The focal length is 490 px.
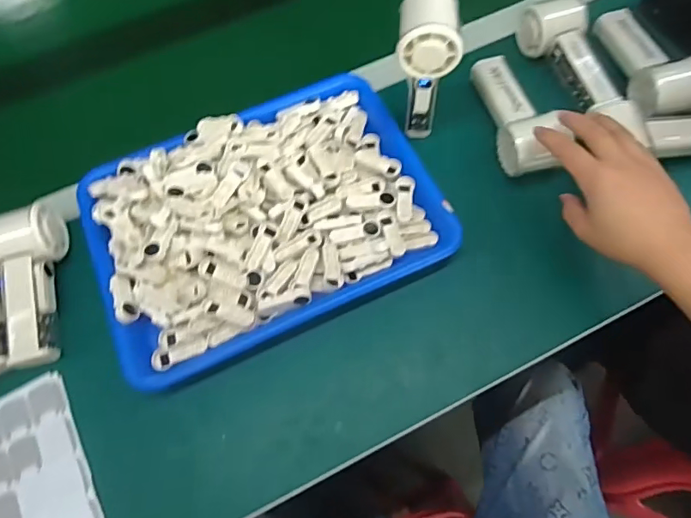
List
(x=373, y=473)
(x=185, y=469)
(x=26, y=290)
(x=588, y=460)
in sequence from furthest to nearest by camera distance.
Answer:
1. (x=373, y=473)
2. (x=588, y=460)
3. (x=26, y=290)
4. (x=185, y=469)

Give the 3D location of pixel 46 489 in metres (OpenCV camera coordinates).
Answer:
(-0.252, 0.195, 0.421)

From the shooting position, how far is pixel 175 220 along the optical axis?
477 mm

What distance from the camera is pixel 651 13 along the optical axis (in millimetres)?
583

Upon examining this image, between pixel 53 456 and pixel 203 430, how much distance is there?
5.25 inches

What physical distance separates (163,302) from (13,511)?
8.14 inches

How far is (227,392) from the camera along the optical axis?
1.447 ft

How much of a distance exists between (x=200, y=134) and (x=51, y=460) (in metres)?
0.334

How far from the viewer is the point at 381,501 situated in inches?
32.19

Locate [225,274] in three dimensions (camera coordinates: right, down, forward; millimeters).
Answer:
(-114, 15, 469)

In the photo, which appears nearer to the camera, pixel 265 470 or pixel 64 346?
pixel 265 470

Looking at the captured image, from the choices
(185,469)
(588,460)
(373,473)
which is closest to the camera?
(185,469)

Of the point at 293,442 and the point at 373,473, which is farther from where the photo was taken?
the point at 373,473

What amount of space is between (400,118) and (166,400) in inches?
15.03

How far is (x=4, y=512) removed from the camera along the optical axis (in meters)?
0.416

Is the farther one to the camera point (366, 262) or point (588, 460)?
point (588, 460)

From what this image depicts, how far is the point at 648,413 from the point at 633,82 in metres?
0.452

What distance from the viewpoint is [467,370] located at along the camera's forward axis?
1.450ft

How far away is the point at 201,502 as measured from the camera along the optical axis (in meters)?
0.410

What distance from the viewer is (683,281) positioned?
36.6 centimetres

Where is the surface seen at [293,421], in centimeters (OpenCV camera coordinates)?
(-4.5, 14.3, 43.6)

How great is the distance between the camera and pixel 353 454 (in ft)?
1.405

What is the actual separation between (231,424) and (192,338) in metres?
0.087
